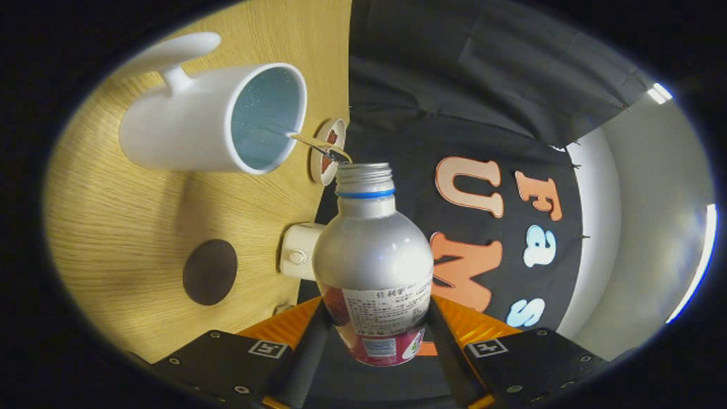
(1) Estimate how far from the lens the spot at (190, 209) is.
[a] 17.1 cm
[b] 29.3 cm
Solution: [a]
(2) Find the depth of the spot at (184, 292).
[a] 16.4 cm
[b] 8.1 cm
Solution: [a]
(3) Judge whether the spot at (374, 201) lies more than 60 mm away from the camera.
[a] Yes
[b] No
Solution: [a]
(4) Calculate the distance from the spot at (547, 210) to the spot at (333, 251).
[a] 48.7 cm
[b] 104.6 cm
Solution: [b]
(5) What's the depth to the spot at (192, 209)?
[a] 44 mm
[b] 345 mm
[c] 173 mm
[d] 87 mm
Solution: [c]
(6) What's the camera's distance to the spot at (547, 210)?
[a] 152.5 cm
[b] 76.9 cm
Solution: [b]
